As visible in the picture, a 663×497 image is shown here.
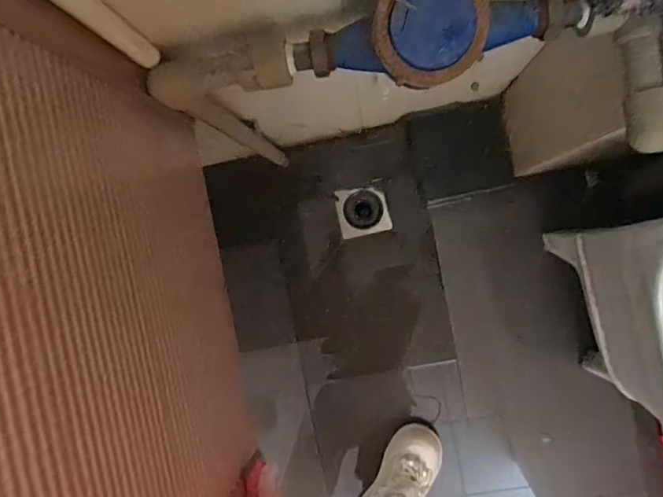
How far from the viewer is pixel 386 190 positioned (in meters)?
0.92

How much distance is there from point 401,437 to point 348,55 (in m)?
0.71

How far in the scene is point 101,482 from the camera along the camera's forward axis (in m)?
0.41

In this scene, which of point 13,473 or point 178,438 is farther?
point 178,438

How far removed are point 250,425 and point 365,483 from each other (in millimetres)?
255

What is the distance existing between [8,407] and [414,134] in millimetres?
719

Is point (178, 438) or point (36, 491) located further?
point (178, 438)

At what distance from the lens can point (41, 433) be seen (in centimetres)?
38.4

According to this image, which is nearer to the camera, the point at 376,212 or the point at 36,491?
the point at 36,491

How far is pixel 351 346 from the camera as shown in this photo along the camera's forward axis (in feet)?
3.18

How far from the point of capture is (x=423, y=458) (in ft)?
2.86

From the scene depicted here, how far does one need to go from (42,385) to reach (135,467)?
0.374 ft

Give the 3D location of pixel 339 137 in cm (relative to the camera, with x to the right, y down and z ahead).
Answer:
(1.5, -20.2, 88.3)

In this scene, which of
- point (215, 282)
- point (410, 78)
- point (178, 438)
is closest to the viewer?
point (410, 78)

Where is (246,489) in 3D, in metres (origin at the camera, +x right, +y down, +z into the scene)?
(-0.082, 0.233, 0.470)

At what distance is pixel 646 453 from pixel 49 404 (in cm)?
97.1

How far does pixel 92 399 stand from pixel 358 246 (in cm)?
60.5

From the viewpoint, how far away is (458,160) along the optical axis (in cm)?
85.4

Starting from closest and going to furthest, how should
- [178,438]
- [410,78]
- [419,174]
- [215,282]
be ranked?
[410,78] → [178,438] → [215,282] → [419,174]

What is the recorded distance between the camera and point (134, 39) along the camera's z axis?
1.246 ft

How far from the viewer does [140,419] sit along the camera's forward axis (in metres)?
0.45

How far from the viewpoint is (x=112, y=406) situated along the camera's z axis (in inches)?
17.09

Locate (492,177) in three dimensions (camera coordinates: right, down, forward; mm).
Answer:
(280, -124, 846)
